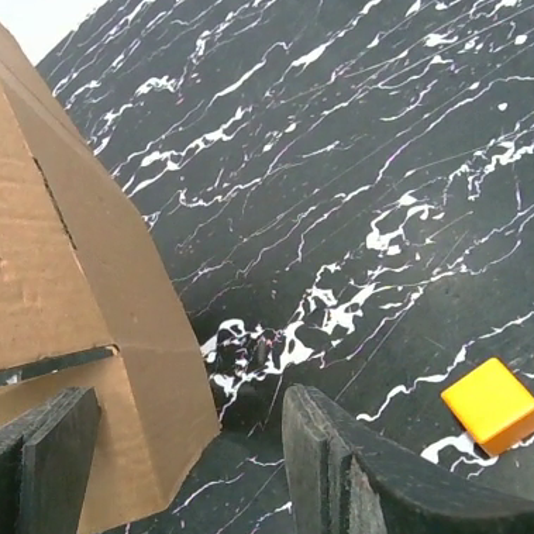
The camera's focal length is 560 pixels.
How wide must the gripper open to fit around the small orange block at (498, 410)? I'd say 2.9cm.
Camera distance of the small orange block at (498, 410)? Close to 23.2cm.
